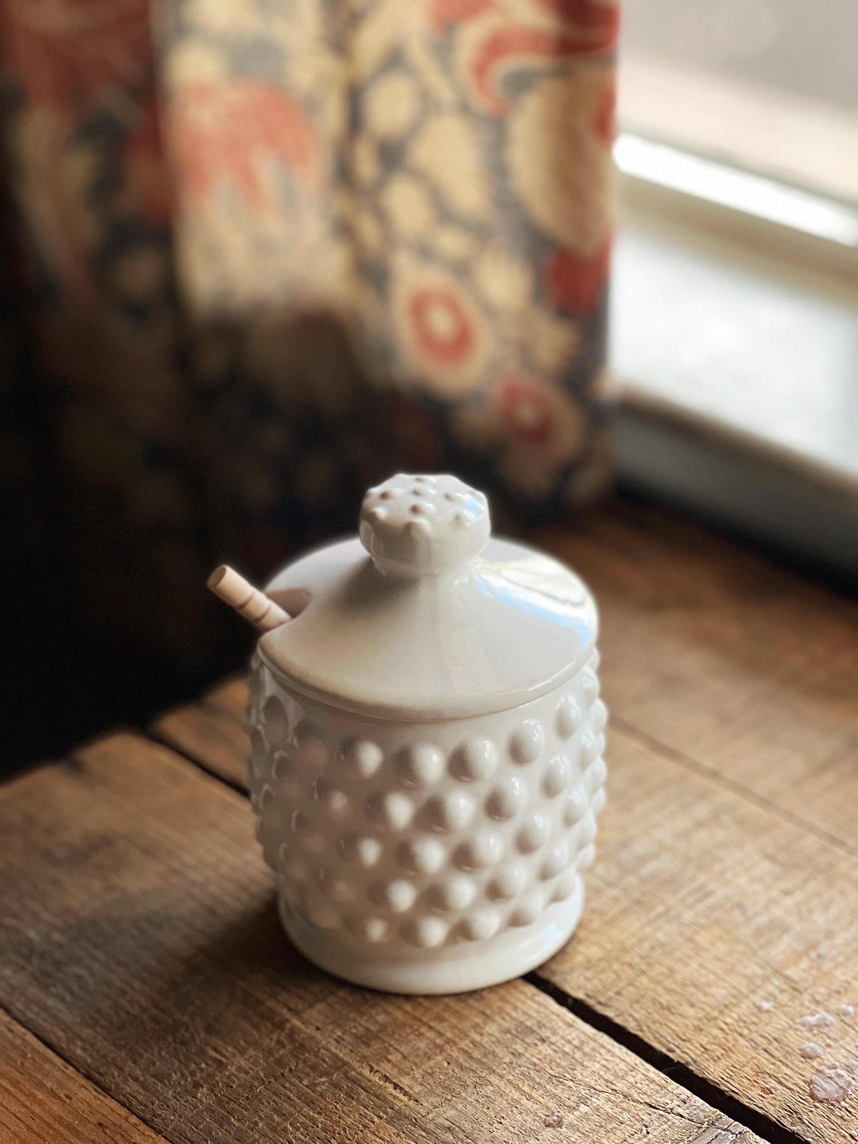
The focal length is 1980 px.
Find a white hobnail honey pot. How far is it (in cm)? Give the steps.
Position in the image: (426, 744)
Edges: (412, 478), (435, 991)
Span in the image = √((435 − 412)² + (991 − 478)²) = 514 px
True span ≈ 13.5 cm
Depth = focal length × true span / span in the image = 1980 × 13.5 / 514 = 52.0 cm
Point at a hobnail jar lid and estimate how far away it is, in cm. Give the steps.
Position in the image: (428, 611)
Edges: (268, 590), (595, 611)
Span in the image = √((595 − 268)² + (611 − 590)²) = 328 px
True span ≈ 8.6 cm
Depth = focal length × true span / span in the image = 1980 × 8.6 / 328 = 51.9 cm
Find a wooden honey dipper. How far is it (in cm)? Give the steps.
Position in the image: (246, 598)
Edges: (212, 573), (280, 624)
Span in the image = √((280 − 212)² + (624 − 573)²) = 85 px
True span ≈ 2.2 cm
Depth = focal length × true span / span in the image = 1980 × 2.2 / 85 = 51.2 cm
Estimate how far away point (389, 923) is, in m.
0.53
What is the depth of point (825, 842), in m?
0.61
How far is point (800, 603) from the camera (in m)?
0.74
